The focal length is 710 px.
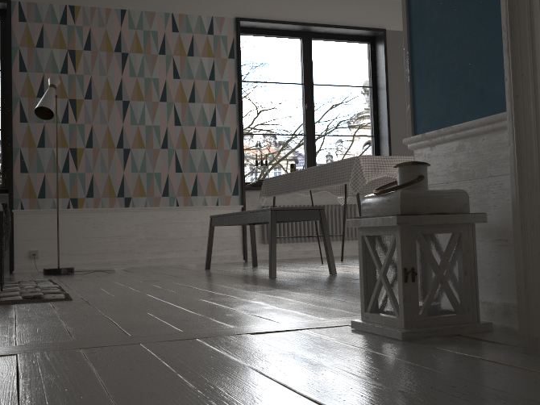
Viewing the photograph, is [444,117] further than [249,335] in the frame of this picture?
Yes

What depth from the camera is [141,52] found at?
24.0 feet

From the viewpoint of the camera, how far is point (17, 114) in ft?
22.6

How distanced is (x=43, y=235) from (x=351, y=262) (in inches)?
116

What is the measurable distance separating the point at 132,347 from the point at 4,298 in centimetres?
177

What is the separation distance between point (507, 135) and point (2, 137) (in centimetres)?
604

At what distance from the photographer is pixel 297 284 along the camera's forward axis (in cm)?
397

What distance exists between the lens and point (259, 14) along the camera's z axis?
7.78 metres

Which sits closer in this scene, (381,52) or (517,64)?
(517,64)

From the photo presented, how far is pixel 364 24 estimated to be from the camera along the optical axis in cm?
821

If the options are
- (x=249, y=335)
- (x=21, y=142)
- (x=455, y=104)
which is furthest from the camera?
(x=21, y=142)

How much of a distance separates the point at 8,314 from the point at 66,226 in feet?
13.7

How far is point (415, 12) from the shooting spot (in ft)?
7.85

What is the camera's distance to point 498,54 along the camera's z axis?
199 cm

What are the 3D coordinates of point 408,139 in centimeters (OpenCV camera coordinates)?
(47, -21, 240)

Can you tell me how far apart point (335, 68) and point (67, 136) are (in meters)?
36.7

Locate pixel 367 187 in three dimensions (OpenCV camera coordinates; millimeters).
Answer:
(870, -133, 6314)

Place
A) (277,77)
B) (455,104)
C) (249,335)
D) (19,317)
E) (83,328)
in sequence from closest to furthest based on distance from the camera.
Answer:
(249,335)
(455,104)
(83,328)
(19,317)
(277,77)

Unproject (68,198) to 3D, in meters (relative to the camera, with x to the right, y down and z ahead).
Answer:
(-1.96, -0.04, 7.00)

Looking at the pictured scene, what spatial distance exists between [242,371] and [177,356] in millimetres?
276

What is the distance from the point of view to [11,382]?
1509mm

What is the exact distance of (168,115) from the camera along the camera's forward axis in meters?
7.38

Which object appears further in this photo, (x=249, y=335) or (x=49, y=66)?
(x=49, y=66)
